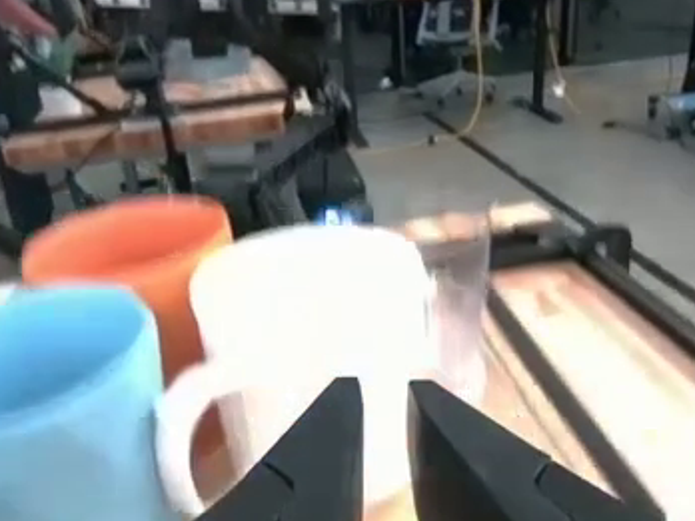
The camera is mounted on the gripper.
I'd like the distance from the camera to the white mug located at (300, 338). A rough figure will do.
I'd say 0.2 m.
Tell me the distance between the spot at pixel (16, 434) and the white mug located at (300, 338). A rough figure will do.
~0.1 m
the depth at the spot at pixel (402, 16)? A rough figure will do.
Its depth is about 5.0 m.
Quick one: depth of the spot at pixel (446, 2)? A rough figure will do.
Depth: 4.6 m.
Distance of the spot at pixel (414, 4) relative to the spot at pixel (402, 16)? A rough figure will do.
It's about 0.4 m.
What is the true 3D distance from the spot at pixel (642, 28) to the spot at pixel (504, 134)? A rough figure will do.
The distance is about 1.5 m.
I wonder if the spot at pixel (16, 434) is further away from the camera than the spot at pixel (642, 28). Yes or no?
no
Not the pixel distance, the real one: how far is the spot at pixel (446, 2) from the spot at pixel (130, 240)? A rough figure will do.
Around 4.7 m, point to point.
